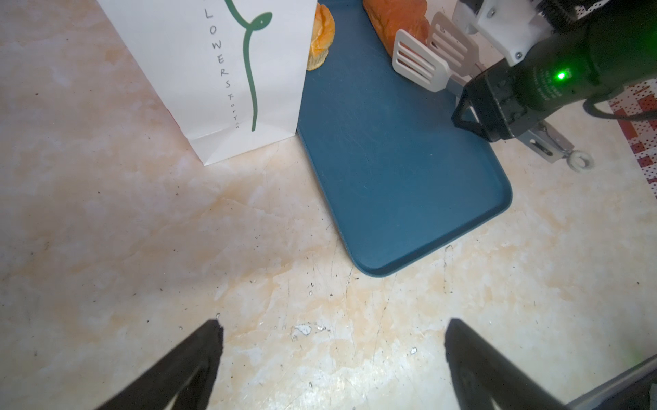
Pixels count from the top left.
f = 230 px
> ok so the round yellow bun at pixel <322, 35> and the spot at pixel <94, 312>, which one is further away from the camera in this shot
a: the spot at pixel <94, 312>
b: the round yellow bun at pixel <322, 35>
b
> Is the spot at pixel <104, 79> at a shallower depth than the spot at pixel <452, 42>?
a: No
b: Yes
b
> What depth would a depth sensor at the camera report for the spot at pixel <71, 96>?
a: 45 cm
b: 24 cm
b
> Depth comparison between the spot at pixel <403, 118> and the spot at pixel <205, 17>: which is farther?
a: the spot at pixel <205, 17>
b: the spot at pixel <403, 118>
b
